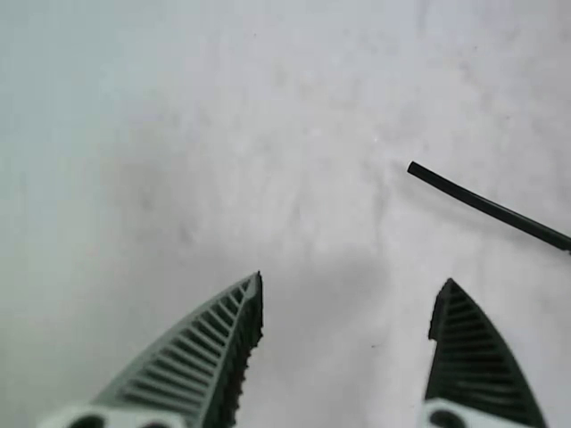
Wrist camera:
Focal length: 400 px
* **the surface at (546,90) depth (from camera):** 13.7 cm
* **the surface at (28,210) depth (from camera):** 18.2 cm
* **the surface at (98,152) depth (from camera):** 17.8 cm
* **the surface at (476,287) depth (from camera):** 13.3 cm
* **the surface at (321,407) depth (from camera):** 13.9 cm
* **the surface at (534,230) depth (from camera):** 13.0 cm
